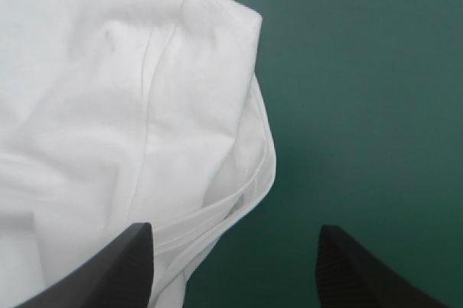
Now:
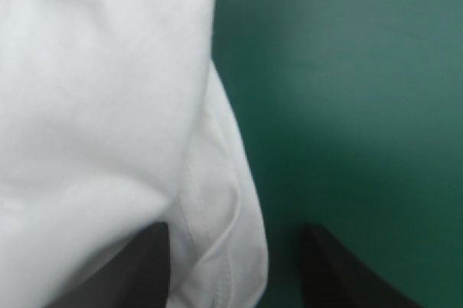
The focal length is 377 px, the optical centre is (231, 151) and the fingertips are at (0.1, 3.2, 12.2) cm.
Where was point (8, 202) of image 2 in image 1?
[151, 136]
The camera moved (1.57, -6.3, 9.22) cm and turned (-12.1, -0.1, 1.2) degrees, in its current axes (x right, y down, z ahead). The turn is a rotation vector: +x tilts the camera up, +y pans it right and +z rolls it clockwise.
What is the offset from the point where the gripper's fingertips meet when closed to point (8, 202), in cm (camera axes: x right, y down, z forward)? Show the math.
Match in image 1: (151, 136)
Lens distortion: small
Corrected for the turn = (151, 136) rotated by (12.1, 0.1, -1.2) degrees = (148, 56)
Shift in y = 56 - 202 = -146 px
Pixels from centre = 56 - 151 = -95 px
Depth = (focal length * move down - pixels from centre * move ahead) / shift = (377 * (-6.3) - (-95) * 9.22) / (-146) = (-2375.1 - (-875.9)) / (-146) = -1499.2 / (-146) = 10.3 cm
Right of the camera = (x - centre x) * depth / focal length = (8 - 231) * 10.3 / 377 = -6.1 cm
Down from the camera = (y - centre y) * depth / focal length = (202 - 151) * 10.3 / 377 = 1.4 cm
From the fingertips = (right, down, depth) - fingertips = (-6.1, 1.4, 10.3) - (0.1, 3.2, 12.2) = (-6.2, -1.8, -1.9) cm
Between the fingers? no
